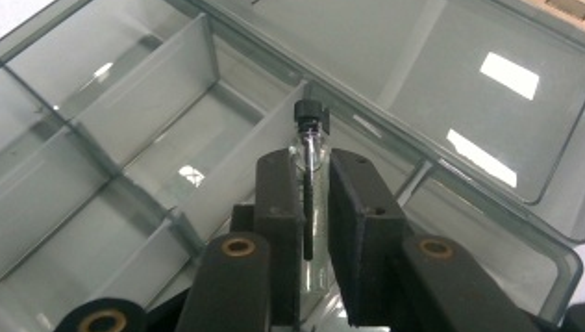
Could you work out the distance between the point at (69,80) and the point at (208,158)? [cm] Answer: Around 7.3 cm.
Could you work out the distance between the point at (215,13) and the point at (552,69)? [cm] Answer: Around 16.0 cm.
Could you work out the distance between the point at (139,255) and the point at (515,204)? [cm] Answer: Around 11.4 cm.
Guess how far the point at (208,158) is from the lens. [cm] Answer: Around 16.9 cm.
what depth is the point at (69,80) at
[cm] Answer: Around 17.4 cm.
